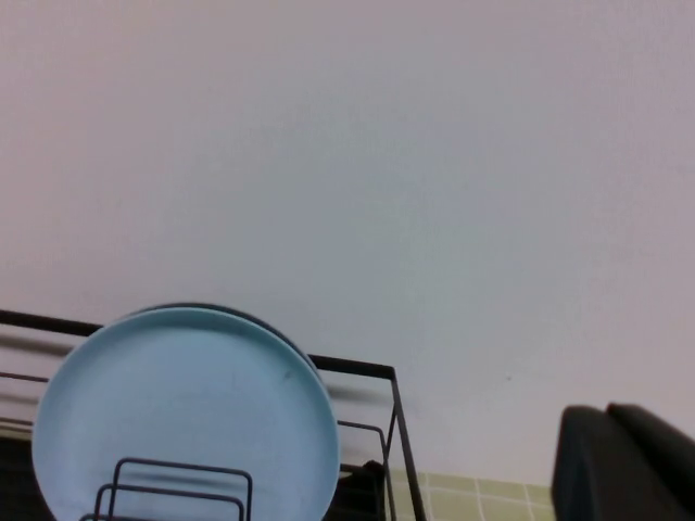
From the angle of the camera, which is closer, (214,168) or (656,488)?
(656,488)

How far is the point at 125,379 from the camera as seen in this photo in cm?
40.9

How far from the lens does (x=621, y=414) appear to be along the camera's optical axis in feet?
0.363

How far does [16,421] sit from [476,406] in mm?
400

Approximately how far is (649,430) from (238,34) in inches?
16.64

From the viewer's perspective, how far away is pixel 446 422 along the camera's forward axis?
0.610 m

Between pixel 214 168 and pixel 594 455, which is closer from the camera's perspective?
pixel 594 455

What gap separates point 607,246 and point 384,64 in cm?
23.2

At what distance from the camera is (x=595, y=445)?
9.8 centimetres

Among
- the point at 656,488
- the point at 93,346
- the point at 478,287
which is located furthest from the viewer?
the point at 478,287

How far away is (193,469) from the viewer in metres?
0.430

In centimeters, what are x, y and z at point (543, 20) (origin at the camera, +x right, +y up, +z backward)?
(14.4, 17.4, -46.3)

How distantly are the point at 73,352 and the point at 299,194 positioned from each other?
0.667 feet

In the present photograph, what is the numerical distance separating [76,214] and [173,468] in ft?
0.691

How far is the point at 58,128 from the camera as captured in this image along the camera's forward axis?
48.3 cm

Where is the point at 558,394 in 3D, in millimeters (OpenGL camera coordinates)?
(195, -112, -583)

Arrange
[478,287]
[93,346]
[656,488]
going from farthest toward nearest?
[478,287]
[93,346]
[656,488]

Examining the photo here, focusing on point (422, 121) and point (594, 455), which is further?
point (422, 121)

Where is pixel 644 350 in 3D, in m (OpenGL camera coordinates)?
(0.262, -0.070, -0.565)

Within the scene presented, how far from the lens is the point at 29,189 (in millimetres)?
501

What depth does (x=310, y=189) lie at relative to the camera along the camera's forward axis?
1.651 feet

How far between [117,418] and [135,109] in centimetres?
21.9

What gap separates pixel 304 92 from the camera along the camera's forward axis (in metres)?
0.475
